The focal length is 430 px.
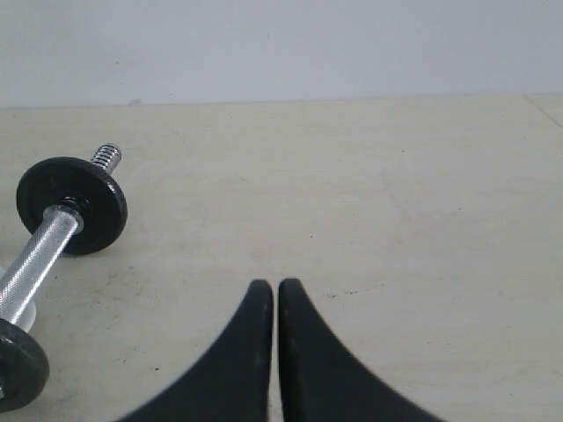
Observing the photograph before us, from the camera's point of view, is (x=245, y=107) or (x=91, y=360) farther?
(x=245, y=107)

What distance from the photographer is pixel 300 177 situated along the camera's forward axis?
49.6 centimetres

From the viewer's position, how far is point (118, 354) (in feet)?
1.022

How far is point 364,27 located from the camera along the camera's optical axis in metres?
0.609

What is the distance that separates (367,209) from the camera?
1.448ft

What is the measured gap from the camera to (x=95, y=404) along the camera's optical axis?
282 millimetres

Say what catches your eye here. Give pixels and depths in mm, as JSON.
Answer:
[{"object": "bar", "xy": [40, 254], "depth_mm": 315}]

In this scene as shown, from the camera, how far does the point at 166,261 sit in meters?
0.388

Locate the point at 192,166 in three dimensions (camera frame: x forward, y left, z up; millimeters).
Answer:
(522, 106, 30)

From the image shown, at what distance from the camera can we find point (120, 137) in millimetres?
590

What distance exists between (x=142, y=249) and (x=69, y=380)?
0.429 ft

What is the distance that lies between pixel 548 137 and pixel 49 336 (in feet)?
1.912

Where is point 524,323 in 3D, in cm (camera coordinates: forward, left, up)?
(32.3, -18.0, -9.7)

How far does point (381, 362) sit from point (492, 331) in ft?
0.289

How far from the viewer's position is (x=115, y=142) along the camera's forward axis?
0.578 meters

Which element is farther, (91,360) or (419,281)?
(419,281)

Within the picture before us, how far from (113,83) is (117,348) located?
464 mm

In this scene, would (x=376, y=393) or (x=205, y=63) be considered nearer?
(x=376, y=393)
